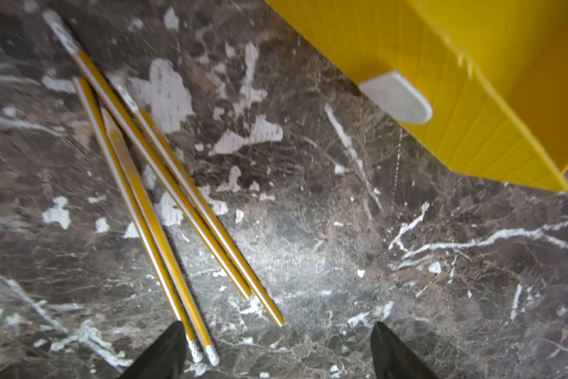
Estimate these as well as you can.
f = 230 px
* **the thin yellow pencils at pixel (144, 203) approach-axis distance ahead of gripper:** 6.5 centimetres.
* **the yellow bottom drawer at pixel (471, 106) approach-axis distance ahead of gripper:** 5.3 centimetres.
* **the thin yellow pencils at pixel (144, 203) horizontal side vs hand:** Left.
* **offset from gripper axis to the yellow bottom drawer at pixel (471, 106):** Right by 9.1 centimetres, up by 7.8 centimetres.
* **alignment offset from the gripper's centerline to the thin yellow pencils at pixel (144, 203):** Left by 8.3 centimetres, up by 2.4 centimetres.
